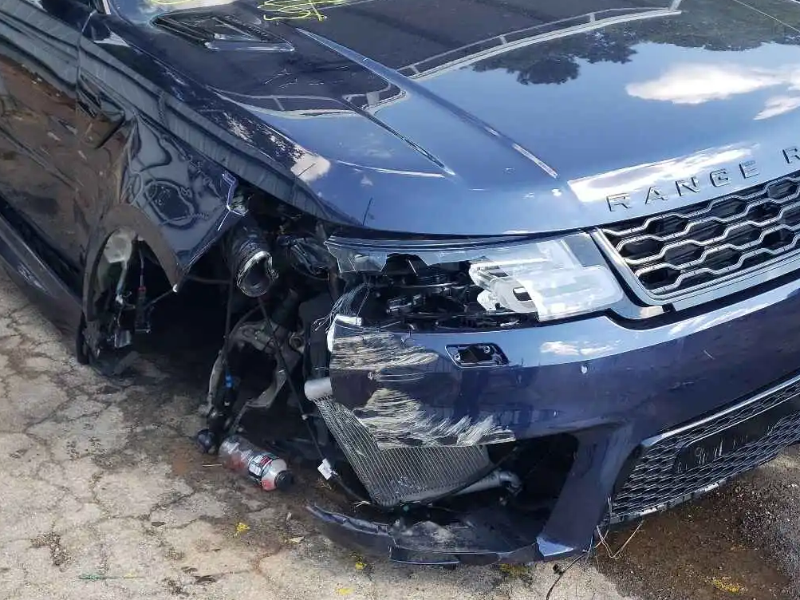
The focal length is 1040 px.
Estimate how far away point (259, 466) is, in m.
2.881
